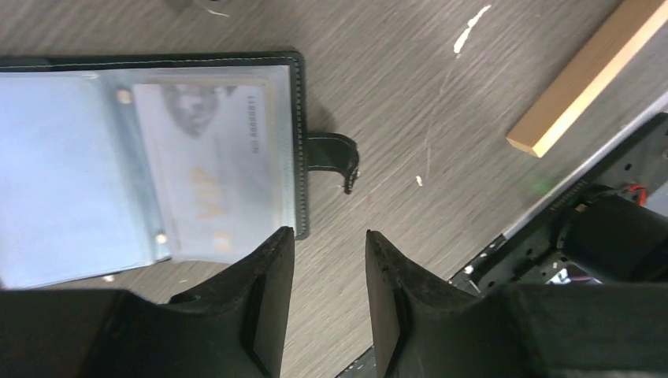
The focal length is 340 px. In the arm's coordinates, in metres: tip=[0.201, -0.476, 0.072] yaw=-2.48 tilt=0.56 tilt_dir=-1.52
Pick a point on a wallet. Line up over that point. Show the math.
Wallet: pixel (161, 151)
Spot straight below the gripper: (303, 194)
Error right in the picture ~ -0.065 m
Error up in the picture ~ 0.033 m
Picture right, in the arm's axes = (cos(yaw), sin(yaw)) = (cos(-2.48), sin(-2.48)) = (-0.789, -0.614)
Picture up, in the arm's axes = (-sin(yaw), cos(yaw)) = (0.614, -0.789)
Move = error right * picture right + error up * picture up = -0.065 * (-0.789, -0.614) + 0.033 * (0.614, -0.789) = (0.072, 0.014) m
Goal = tip + move = (0.201, -0.476) + (0.072, 0.014) = (0.273, -0.462) m
Length of the move = sqrt(0.072**2 + 0.014**2) = 0.073 m
Lined up before the move (within 0.02 m)? 0.073 >= 0.02, so no
